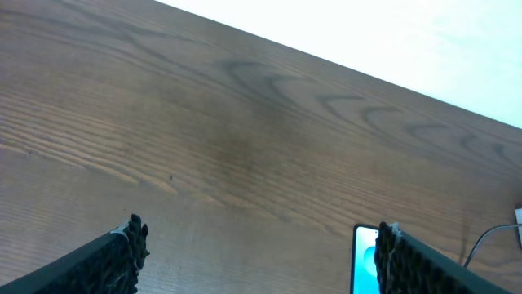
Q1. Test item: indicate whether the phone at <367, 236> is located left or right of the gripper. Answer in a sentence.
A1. To line up with the phone at <367, 236>, the gripper must shift right.

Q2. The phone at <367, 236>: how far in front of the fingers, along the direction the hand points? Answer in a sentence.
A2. Along the tool axis, the phone at <367, 236> sits beyond the tool tip by 25.9 centimeters.

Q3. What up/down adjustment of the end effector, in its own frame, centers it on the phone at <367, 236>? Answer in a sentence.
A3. The gripper's vertical error to the phone at <367, 236>, expressed in its own frame, is 25.4 centimeters down.

